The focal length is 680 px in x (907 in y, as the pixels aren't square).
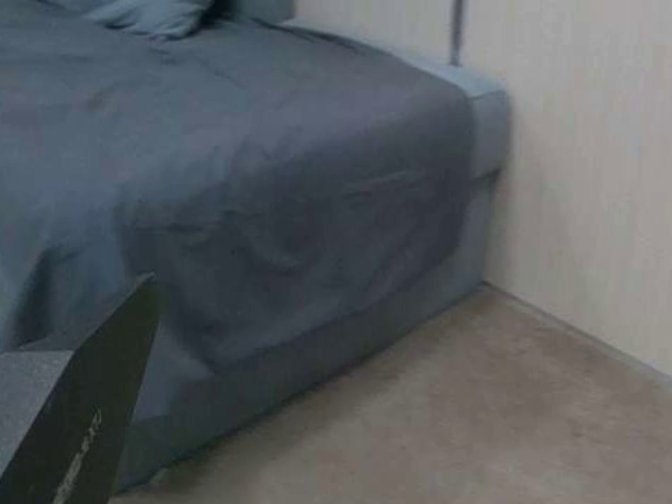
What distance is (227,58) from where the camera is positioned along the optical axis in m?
1.134

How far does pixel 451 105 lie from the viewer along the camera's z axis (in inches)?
41.82

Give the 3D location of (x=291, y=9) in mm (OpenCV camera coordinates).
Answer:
(-90, -378, 1448)

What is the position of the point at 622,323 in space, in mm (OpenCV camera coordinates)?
(457, 85, 1062)

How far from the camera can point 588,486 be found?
0.844 m

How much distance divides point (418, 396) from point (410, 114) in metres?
0.310

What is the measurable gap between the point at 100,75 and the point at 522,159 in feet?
2.159

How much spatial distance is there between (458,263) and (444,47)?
27.9 centimetres

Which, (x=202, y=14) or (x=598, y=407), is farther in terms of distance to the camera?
(x=202, y=14)

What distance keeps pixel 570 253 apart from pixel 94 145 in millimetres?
727

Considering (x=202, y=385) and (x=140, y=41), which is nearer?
(x=202, y=385)

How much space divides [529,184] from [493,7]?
222mm

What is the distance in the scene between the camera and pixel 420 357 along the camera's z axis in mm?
1074

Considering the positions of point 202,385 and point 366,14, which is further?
point 366,14

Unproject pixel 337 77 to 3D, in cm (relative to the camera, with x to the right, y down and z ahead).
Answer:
(0.5, -20.2, 107.7)

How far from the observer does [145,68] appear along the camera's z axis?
1073mm

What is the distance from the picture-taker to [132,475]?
82.7 centimetres

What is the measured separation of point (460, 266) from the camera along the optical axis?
3.889ft

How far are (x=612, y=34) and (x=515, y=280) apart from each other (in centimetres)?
37.4

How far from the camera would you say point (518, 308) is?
119.2cm

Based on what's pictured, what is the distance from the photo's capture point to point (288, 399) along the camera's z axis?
3.229 feet
